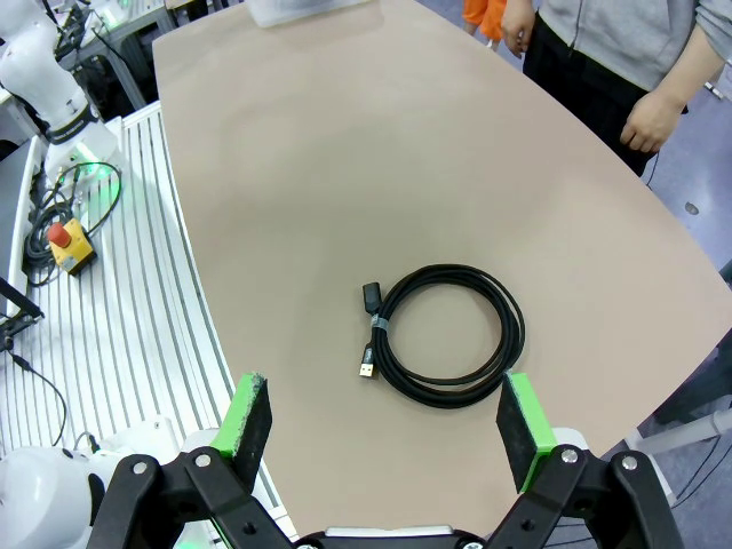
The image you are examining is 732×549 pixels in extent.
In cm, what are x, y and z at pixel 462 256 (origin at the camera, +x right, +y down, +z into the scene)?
(10.8, -3.2, 45.8)

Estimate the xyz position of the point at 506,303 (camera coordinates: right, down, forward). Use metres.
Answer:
(0.143, 0.019, 0.408)

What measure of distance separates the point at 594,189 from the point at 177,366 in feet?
2.141

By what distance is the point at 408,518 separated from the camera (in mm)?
334

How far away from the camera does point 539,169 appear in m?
0.513

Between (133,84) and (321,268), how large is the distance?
6.071 feet

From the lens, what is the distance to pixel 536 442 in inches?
4.14

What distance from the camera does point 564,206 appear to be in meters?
0.483

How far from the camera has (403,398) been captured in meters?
0.389

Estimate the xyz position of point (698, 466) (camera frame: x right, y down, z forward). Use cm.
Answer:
(115.9, 63.2, 100.1)

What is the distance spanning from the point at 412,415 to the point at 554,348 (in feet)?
0.539

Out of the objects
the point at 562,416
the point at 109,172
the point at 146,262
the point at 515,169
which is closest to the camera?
the point at 562,416

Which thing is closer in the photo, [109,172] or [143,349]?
[143,349]

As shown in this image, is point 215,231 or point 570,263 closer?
point 570,263

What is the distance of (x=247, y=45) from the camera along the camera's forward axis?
2.434ft

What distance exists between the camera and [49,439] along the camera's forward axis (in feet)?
1.715

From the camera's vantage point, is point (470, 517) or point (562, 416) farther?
point (562, 416)

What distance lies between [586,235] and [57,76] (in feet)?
3.320

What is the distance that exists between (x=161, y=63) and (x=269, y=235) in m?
0.616

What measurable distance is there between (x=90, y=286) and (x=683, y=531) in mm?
1815

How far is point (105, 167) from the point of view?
31.59 inches

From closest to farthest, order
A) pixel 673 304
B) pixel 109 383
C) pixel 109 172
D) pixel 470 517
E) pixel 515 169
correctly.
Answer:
1. pixel 470 517
2. pixel 673 304
3. pixel 515 169
4. pixel 109 383
5. pixel 109 172

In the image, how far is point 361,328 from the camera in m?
0.427
